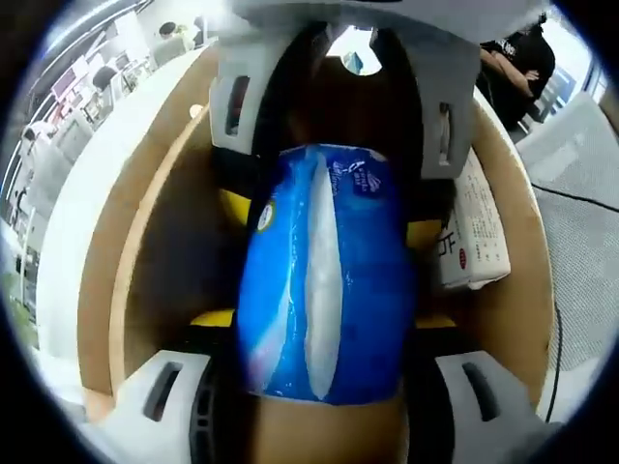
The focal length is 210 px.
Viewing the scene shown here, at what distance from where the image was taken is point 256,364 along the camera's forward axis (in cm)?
6.9

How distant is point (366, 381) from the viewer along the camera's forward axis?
0.063 m

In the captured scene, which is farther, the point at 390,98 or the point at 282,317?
the point at 390,98

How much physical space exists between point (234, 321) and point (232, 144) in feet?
0.274

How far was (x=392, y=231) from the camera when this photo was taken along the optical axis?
0.094 m

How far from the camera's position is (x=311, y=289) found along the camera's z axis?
0.255 feet

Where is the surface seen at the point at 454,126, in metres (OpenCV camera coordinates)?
(0.057, -0.041, 0.064)

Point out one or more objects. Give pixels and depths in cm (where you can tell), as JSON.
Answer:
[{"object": "shoe box", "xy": [136, 232]}, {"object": "white printed packet", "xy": [474, 232], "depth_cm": 7.8}]

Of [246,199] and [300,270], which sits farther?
[246,199]

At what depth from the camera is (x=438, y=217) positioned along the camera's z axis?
93 mm

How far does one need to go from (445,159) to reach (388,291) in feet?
0.213

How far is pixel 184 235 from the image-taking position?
79 mm

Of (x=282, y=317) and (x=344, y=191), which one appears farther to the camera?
(x=344, y=191)

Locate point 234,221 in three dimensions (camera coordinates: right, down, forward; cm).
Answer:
(-4.9, -0.2, 11.4)

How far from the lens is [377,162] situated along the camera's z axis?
10.5 cm

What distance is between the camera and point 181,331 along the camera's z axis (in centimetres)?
6.8

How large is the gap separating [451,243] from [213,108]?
5.10 inches

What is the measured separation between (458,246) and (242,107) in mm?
116
